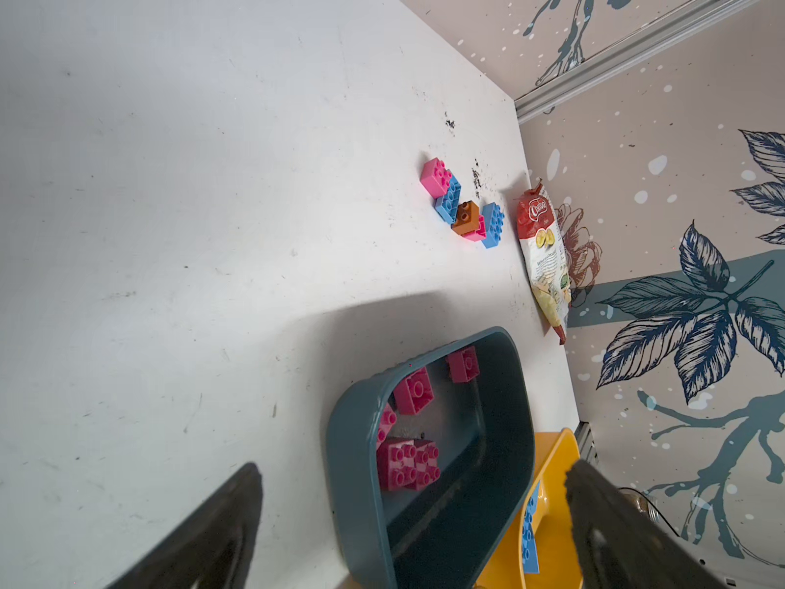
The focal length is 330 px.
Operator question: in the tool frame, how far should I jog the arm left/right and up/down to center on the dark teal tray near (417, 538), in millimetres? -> 5 mm to the right, 227 mm down
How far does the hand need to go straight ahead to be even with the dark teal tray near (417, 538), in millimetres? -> 106 mm
